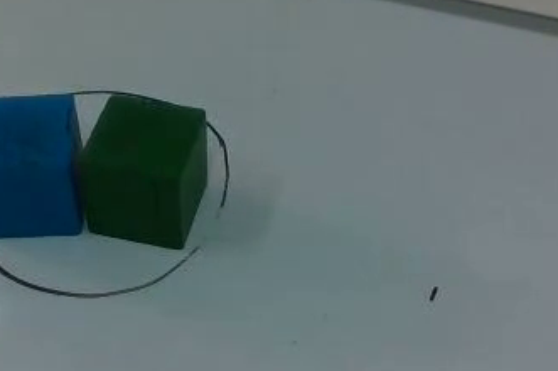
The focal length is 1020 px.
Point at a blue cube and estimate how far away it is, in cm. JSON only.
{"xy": [24, 140], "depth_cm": 47.6}
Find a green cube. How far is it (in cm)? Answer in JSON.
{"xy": [144, 154], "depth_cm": 46.5}
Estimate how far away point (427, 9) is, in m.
0.61
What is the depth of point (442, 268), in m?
0.48
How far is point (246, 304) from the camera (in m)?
0.47
